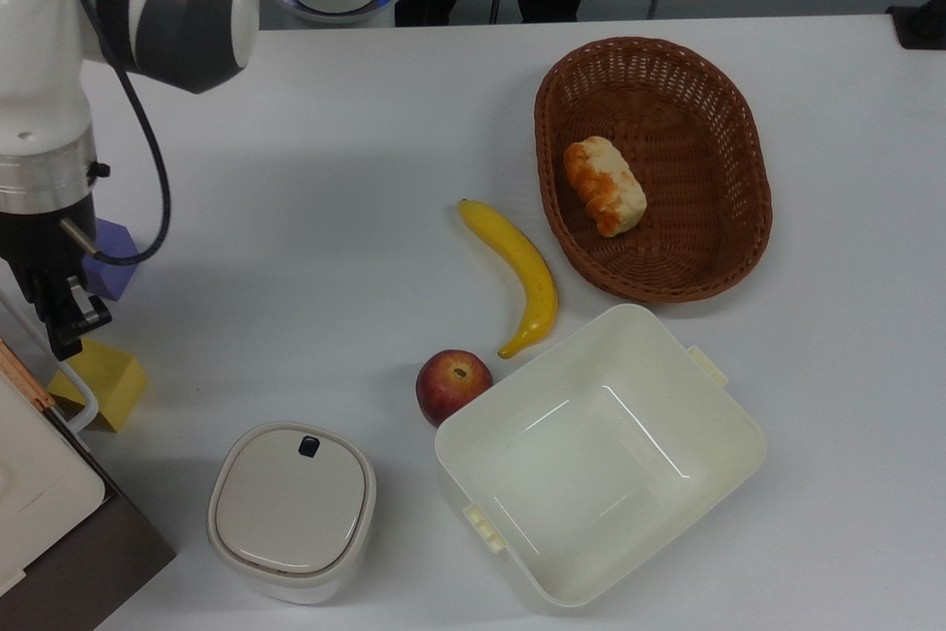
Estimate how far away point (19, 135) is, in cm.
51.9
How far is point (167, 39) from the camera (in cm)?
53.9
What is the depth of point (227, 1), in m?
0.54
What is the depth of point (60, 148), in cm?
54.0
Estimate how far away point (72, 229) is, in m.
0.59
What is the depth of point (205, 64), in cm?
55.5
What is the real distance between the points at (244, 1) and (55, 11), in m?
0.12
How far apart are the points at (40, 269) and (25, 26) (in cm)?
18.6
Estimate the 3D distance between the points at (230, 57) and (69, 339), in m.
0.25
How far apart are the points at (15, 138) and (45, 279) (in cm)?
14.2
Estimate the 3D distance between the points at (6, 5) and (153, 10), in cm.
9.5
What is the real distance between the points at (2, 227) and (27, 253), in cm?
2.3
